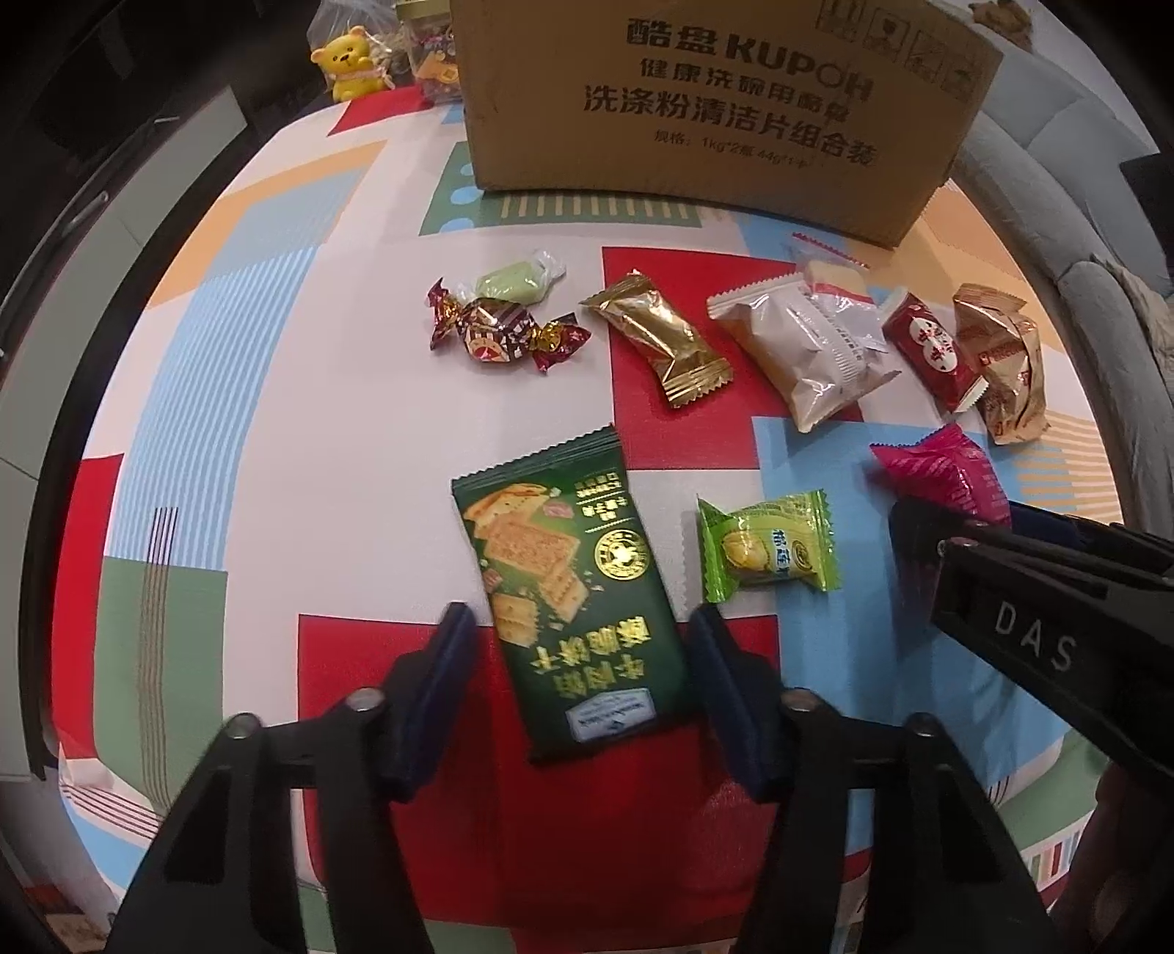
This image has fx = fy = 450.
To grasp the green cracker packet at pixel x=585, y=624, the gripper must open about 4.6 centimeters.
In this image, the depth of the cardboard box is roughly 13.7 centimeters.
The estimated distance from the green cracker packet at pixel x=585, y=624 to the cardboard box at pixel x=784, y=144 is 20.9 centimeters.
